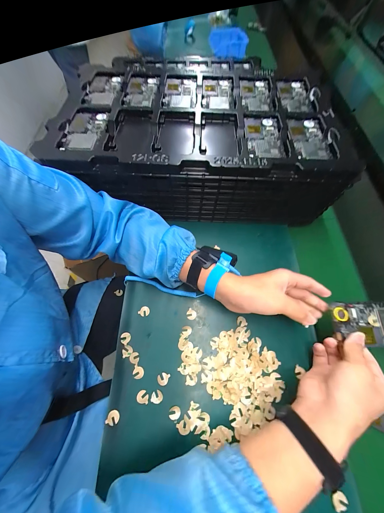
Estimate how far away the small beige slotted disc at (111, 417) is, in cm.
27.2
